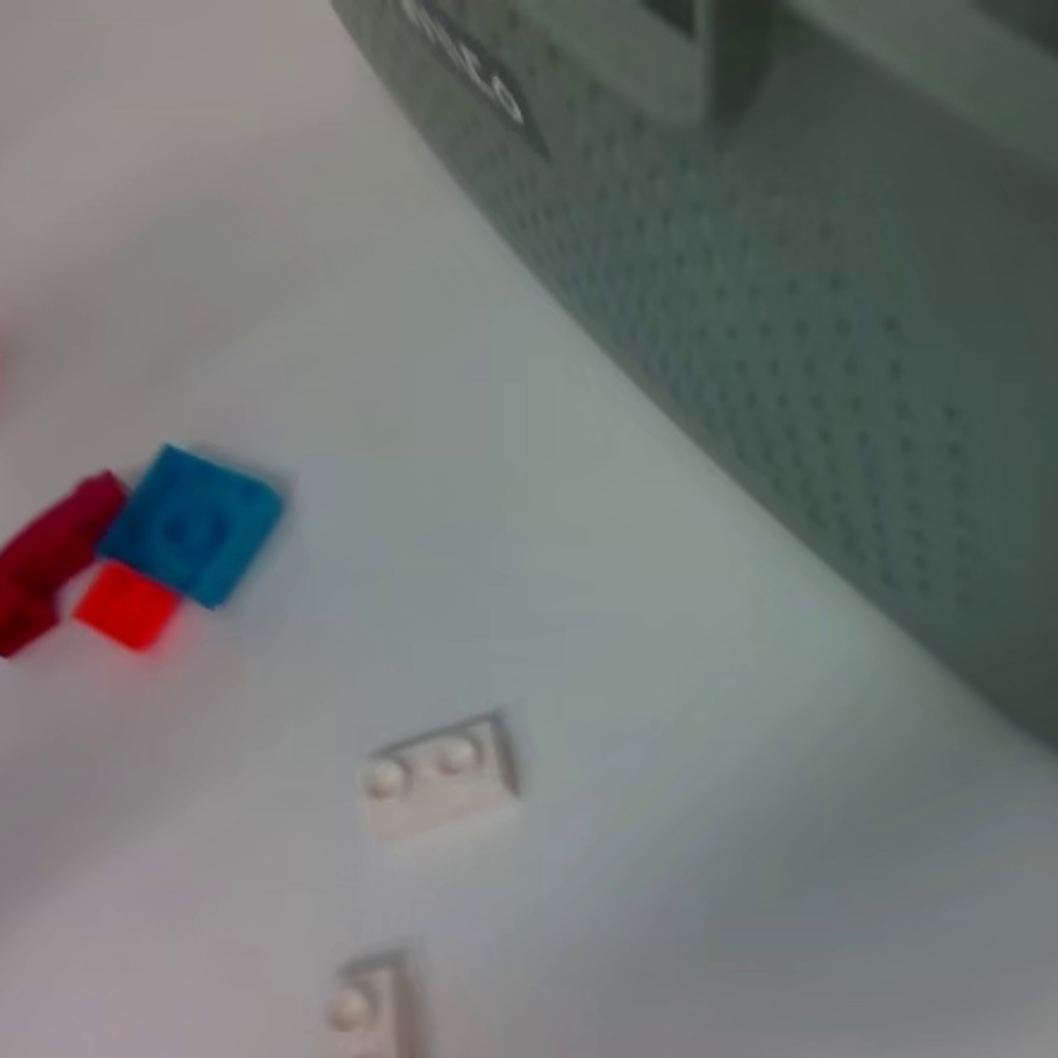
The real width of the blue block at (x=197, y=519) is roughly 0.034 metres.
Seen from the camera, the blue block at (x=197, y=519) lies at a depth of 0.347 metres.
